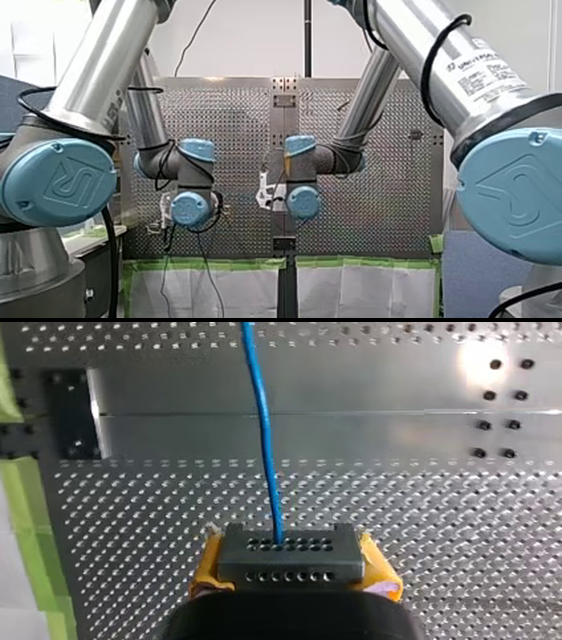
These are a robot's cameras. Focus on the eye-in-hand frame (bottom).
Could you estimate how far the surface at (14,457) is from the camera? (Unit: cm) ~47 cm
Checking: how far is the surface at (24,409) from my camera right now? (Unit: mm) ~449 mm
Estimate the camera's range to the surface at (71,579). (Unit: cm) ~53 cm
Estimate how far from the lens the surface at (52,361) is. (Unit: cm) ~43 cm
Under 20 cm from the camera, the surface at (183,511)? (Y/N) N
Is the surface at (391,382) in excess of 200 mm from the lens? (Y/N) Y
